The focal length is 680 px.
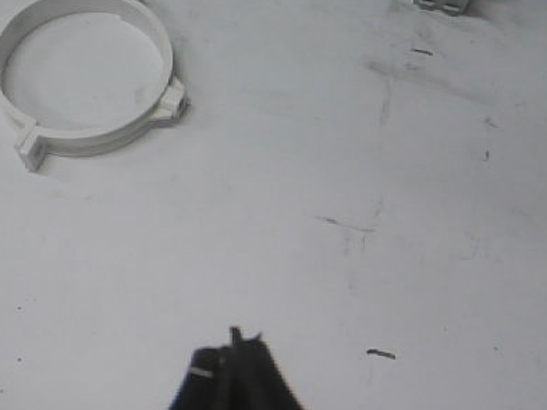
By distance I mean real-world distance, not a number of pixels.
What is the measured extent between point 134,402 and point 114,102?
0.638ft

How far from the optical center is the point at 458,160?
17.31 inches

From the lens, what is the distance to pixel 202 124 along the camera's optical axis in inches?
17.29

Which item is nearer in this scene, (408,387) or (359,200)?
(408,387)

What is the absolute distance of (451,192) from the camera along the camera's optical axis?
42.9 cm

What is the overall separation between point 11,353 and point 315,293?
17.0 cm

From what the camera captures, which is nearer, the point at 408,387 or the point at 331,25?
the point at 408,387

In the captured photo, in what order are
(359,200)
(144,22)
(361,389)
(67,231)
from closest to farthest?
(361,389) < (67,231) < (359,200) < (144,22)

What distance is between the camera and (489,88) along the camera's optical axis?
1.532 ft

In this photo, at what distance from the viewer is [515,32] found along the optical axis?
49.0 cm

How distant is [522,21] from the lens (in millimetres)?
495

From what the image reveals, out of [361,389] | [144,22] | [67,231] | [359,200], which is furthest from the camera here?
[144,22]

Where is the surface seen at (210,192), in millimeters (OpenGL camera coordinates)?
(-38, 8, -417)

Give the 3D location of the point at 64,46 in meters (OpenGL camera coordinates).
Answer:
(-0.142, 0.108, -0.459)

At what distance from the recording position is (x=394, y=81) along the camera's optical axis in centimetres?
46.5

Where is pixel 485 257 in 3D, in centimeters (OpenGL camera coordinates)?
(12.2, -3.1, -41.0)

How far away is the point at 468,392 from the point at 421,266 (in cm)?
7.4

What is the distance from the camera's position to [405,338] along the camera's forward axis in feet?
1.257

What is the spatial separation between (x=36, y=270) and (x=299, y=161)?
172mm

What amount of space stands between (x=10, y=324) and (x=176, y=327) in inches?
3.58

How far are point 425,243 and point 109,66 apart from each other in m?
0.234

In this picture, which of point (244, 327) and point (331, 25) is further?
point (331, 25)

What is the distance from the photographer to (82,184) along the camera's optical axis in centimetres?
41.2
